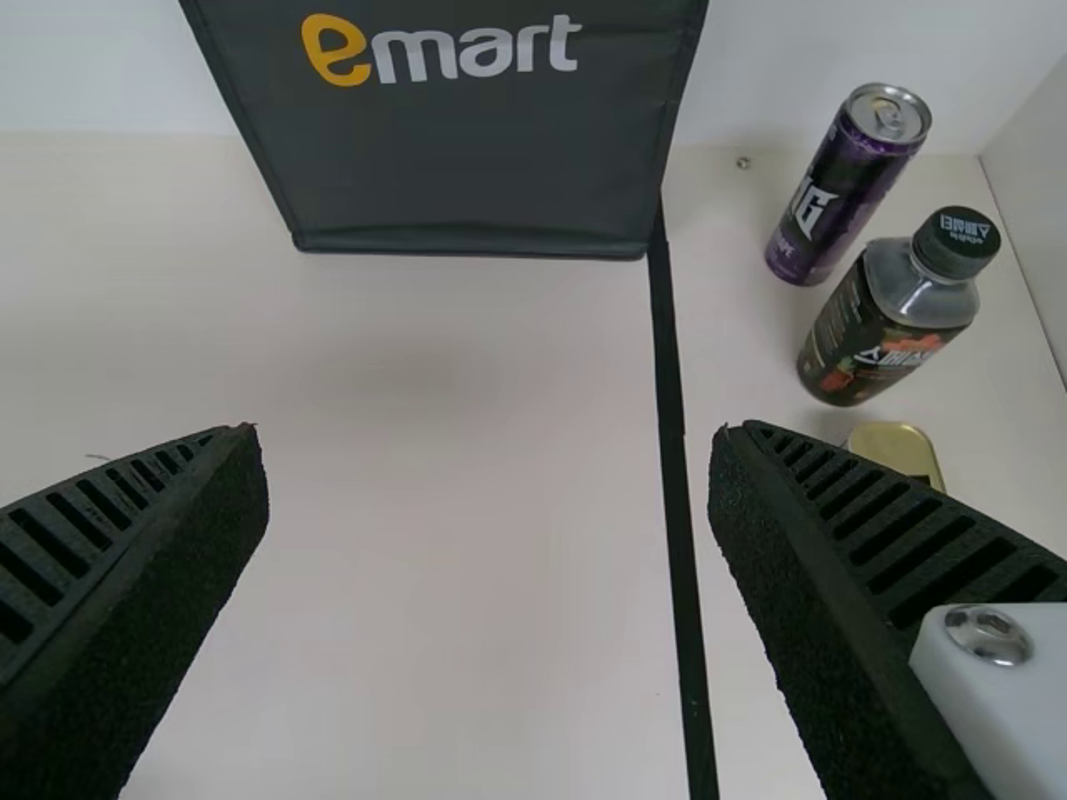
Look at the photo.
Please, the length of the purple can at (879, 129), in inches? 6.1 inches.
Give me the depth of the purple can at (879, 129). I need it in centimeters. 41.0 centimeters.
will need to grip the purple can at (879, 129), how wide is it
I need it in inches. 2.1 inches.
